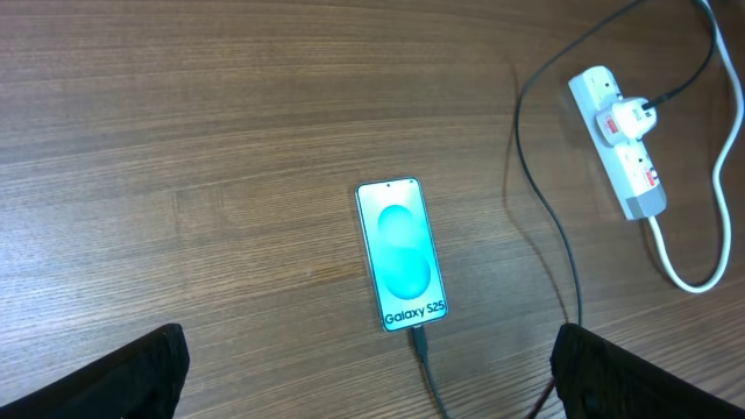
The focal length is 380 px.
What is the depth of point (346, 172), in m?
0.385
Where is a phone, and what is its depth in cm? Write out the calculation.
Position in the image: (399, 243)
Opposite edges: (384, 180), (416, 323)
Span in the image = √((416 - 384)² + (323 - 180)²) = 147 px
Actual span ≈ 14.5 cm
Depth = focal length × actual span / span in the image = 380 × 14.5 / 147 = 37.5 cm
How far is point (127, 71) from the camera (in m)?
0.339
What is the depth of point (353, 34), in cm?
42.0
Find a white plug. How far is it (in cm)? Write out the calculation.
Position in the image: (624, 120)
Opposite edges: (602, 131), (653, 108)
Span in the image = √((653 - 602)² + (131 - 108)²) = 56 px
Actual span ≈ 6.6 cm
Depth = focal length × actual span / span in the image = 380 × 6.6 / 56 = 44.8 cm
